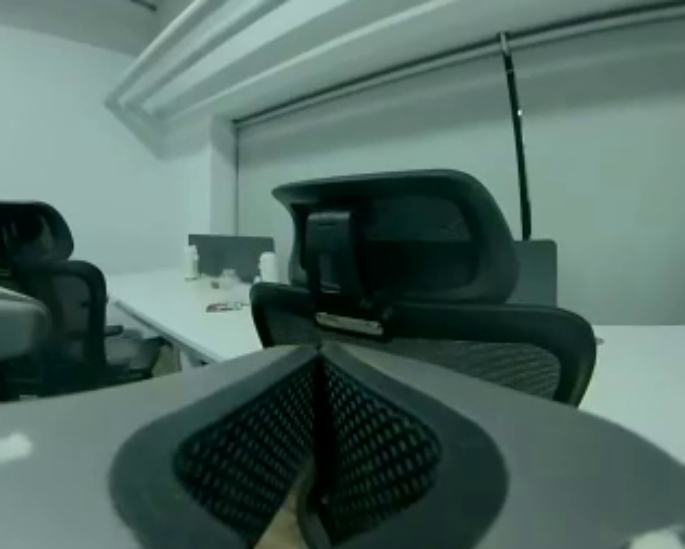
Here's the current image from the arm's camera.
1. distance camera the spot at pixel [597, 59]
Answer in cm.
~84.3 centimeters
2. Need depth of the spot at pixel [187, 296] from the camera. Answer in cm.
~139.0 centimeters
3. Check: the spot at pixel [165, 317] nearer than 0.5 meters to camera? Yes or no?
no
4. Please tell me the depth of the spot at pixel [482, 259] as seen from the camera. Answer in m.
~0.361 meters
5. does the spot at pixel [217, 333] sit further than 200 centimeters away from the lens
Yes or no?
no
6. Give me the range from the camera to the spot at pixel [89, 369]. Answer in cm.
~77.0 centimeters
